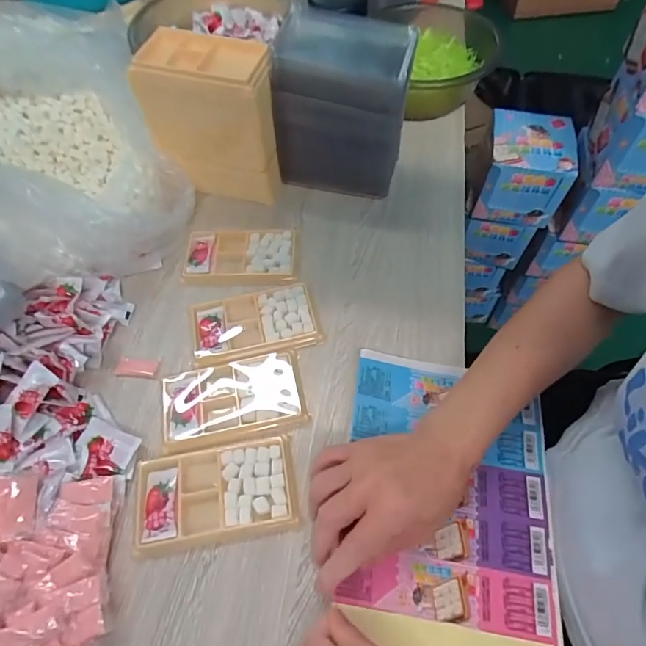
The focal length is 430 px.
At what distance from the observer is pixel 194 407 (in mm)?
411

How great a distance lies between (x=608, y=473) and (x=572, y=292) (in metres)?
0.146

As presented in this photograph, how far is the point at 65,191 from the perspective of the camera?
1.386 feet

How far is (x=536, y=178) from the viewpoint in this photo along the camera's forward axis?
2.570ft

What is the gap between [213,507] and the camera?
1.219ft

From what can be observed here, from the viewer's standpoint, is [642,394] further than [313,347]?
No

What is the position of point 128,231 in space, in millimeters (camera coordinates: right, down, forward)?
(-214, -101, 479)

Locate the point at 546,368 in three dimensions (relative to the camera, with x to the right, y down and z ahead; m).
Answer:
(0.187, 0.038, 0.363)

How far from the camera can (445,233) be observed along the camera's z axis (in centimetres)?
53.2

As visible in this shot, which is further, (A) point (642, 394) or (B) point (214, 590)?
(B) point (214, 590)

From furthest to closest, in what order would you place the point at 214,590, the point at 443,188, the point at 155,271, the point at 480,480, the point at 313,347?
the point at 443,188
the point at 155,271
the point at 313,347
the point at 480,480
the point at 214,590

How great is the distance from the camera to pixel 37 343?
424 mm

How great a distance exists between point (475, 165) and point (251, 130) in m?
0.694

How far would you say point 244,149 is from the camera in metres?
0.496

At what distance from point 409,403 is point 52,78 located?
0.623m

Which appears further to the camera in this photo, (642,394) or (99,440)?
(99,440)

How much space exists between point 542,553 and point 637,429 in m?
0.143

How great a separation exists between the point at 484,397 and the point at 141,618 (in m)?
0.319

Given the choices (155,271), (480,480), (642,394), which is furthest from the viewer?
(155,271)

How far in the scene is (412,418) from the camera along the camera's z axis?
40.2 cm

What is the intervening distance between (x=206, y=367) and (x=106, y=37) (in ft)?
1.421

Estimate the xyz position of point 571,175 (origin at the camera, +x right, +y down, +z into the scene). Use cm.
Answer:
(44.3, -26.2, 77.5)

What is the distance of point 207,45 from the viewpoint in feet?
1.556
